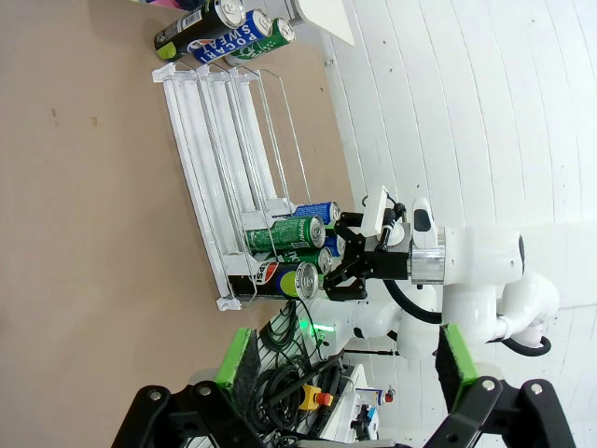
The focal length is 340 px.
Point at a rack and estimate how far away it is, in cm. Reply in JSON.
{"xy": [235, 198], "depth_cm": 55.9}
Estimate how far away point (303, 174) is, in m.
0.801
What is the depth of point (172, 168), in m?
0.455
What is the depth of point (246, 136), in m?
0.601
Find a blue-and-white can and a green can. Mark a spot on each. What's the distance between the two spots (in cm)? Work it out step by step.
Blue-and-white can: pixel (328, 210), depth ≈ 57.5 cm
Green can: pixel (303, 232), depth ≈ 50.8 cm
Gap in the image plane ≈ 5.8 cm
Depth gap = 57.5 - 50.8 = 6.7 cm
Straight-line distance = √(gap in the image plane² + depth gap²) = √(5.8² + 6.7²) = 8.9 cm
